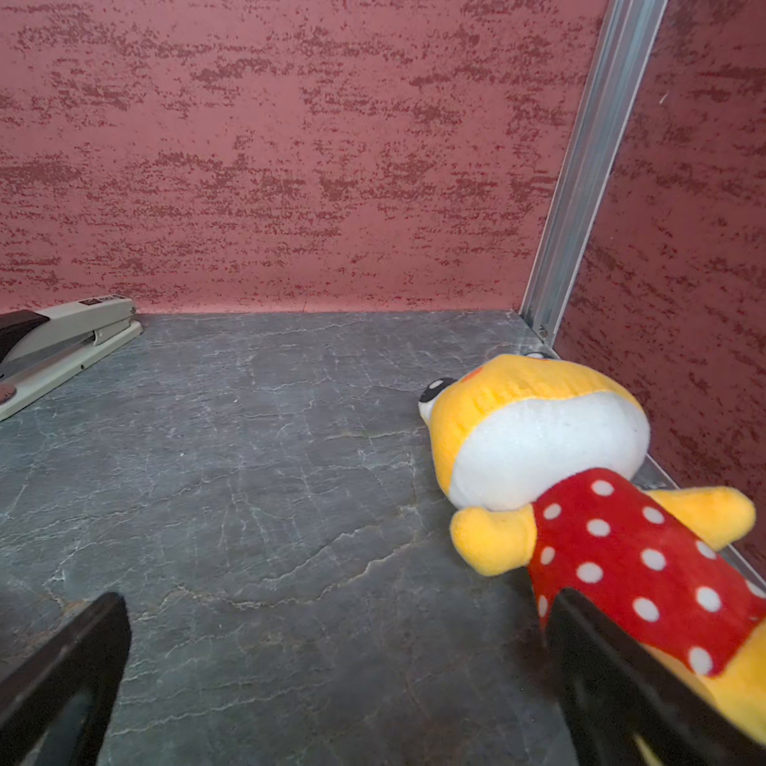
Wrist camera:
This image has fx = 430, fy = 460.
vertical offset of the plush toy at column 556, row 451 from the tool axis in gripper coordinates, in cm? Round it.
4 down
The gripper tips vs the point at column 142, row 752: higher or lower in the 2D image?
higher
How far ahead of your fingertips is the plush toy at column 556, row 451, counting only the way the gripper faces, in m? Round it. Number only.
0.11
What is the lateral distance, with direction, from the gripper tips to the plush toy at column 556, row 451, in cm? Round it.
11 to the right
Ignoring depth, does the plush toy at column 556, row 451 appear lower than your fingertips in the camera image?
no
